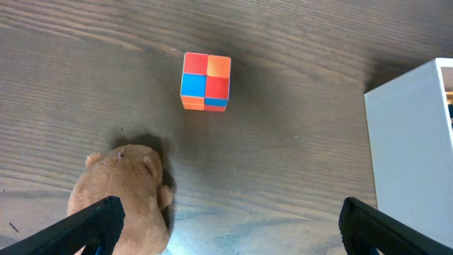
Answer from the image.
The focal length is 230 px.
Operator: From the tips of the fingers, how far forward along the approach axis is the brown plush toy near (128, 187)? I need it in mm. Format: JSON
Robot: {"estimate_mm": 77}
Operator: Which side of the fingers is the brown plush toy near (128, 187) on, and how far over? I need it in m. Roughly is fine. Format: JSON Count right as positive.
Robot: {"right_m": -0.08}
